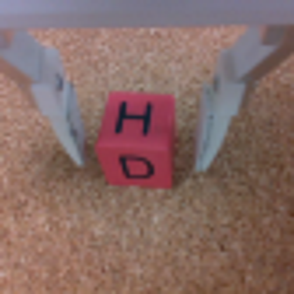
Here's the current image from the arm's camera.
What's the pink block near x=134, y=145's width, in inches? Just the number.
1.3
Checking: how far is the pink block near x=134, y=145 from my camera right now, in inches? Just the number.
6.5
